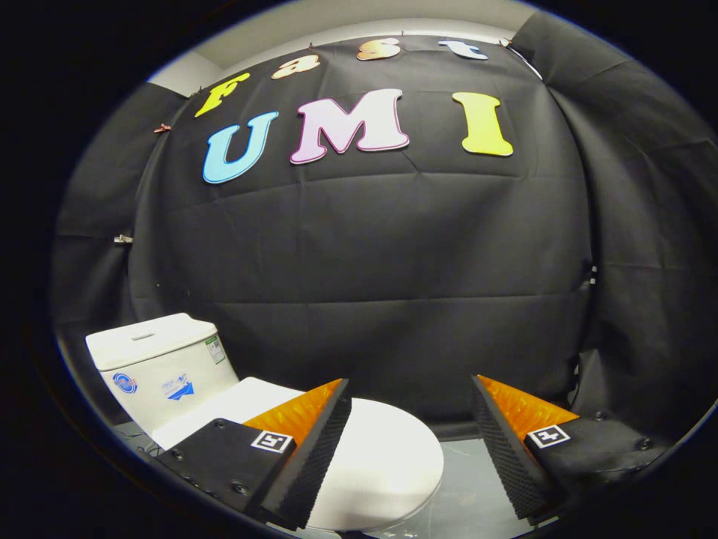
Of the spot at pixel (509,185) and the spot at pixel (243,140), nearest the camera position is the spot at pixel (509,185).
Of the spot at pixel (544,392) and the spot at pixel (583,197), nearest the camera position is the spot at pixel (583,197).
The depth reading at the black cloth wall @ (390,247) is 0.655 meters.
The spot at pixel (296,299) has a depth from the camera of 0.706 meters.
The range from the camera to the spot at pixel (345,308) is 0.683 meters.
